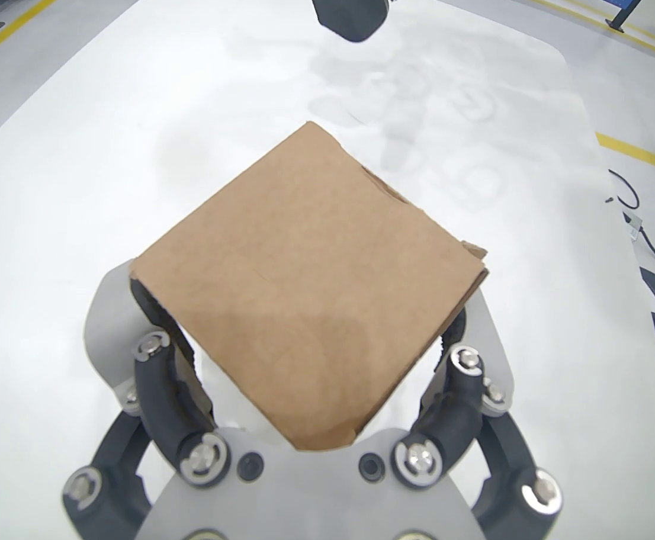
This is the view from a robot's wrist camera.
What's the distance to the spot at pixel (536, 272) from the camera position? Report lengths in millimetres.
About 238mm.

distance from camera to the spot at pixel (82, 22)? Report lengths in millimetres.
About 1252mm.

300mm — is the spot at pixel (90, 387) closer than that to the camera?
Yes.

Depth to the spot at pixel (437, 93), please. Report lengths in millimetres.
About 320mm.

Work out how far the spot at pixel (556, 83) is from the camera's viewpoint. Report lengths in millimetres.
About 388mm.

Which of the two, the spot at pixel (77, 298) or the spot at pixel (543, 80), is further from the camera?
The spot at pixel (543, 80).

What is the Euclidean distance between the spot at pixel (77, 298) and the spot at pixel (82, 22)? Report lengths in millimetres.
About 2011mm.

